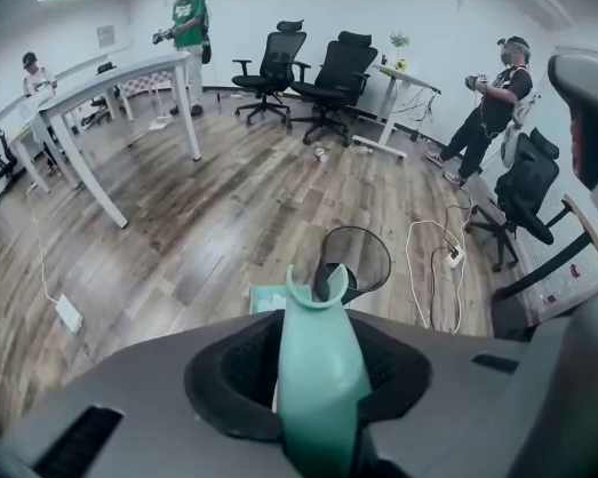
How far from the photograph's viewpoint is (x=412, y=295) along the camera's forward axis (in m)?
0.740

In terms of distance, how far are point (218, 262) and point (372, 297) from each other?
0.708m

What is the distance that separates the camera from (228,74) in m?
2.255

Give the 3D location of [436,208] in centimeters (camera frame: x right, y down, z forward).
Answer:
(109.0, -22.7, 113.0)

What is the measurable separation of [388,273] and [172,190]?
126.1 centimetres

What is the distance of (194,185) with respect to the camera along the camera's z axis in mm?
988

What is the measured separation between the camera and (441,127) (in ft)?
5.850

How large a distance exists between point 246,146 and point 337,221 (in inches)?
39.24

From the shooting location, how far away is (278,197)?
3.272ft

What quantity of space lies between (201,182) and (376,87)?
8.503 ft

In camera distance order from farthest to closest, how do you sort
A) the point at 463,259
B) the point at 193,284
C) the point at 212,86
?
the point at 212,86, the point at 463,259, the point at 193,284

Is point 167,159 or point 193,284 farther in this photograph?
point 167,159

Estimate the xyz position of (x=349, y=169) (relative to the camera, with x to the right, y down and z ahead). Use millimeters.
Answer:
(392, -539, 1244)

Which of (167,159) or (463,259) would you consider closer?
(463,259)

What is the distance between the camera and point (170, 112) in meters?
1.695

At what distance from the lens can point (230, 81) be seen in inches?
92.79

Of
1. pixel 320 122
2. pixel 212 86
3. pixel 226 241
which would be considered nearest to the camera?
pixel 226 241

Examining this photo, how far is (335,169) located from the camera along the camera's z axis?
1.223 m

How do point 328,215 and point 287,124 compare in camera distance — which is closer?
point 328,215

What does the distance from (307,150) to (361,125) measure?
1189 mm

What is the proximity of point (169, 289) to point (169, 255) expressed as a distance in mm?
174

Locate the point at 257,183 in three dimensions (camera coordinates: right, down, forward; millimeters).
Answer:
(-264, -351, 1046)

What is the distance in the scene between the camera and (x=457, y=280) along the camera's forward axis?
31.54 inches
